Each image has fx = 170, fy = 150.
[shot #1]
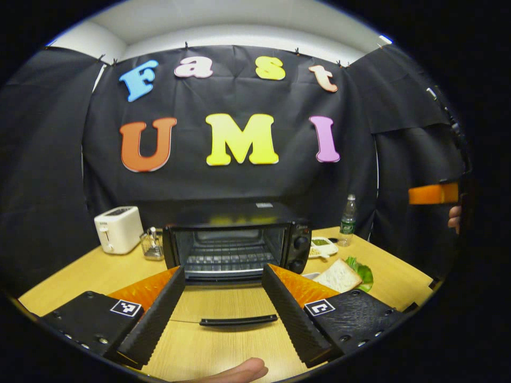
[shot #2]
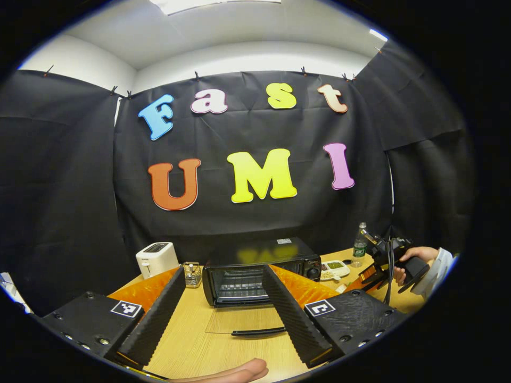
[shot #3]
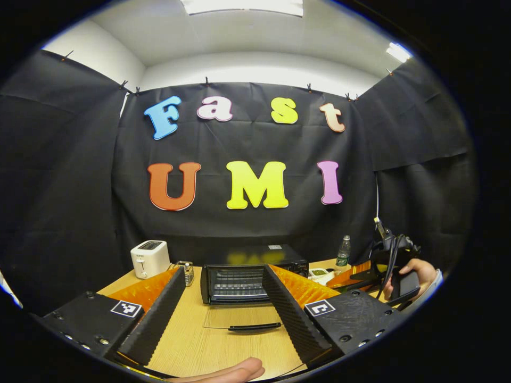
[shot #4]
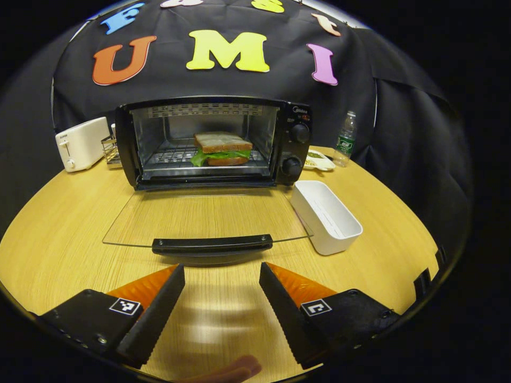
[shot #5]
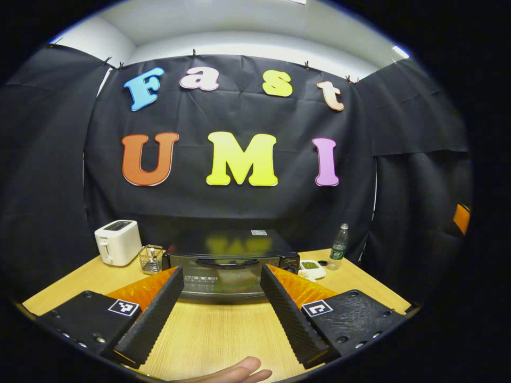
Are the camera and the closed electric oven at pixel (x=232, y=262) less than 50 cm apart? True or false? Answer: true
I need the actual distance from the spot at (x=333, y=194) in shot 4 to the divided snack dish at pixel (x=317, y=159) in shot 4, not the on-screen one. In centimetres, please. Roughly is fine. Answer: 25 cm
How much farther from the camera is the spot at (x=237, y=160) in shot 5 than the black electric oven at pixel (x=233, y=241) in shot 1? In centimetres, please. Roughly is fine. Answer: 24 cm
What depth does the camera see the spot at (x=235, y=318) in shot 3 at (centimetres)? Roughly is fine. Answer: 37 cm
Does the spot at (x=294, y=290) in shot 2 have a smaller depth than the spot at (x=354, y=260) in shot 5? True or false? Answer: true
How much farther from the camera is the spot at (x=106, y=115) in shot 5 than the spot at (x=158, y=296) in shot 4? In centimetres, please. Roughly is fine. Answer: 47 cm
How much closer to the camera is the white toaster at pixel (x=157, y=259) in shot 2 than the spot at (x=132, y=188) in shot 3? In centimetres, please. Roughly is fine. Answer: 24 cm
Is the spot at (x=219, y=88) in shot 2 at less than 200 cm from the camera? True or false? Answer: true
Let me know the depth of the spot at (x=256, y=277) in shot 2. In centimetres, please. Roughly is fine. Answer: 53 cm
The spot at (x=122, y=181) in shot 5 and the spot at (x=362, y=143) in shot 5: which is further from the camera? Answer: the spot at (x=362, y=143) in shot 5
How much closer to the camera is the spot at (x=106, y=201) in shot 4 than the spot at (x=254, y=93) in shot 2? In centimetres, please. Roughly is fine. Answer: 66 cm
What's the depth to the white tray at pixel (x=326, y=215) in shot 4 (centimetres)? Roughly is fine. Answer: 28 cm
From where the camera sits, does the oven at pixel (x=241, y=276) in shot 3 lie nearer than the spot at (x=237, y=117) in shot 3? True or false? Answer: true
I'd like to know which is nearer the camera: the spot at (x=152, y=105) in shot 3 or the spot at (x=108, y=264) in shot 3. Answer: the spot at (x=108, y=264) in shot 3
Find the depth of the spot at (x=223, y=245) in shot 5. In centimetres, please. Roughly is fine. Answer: 40 cm
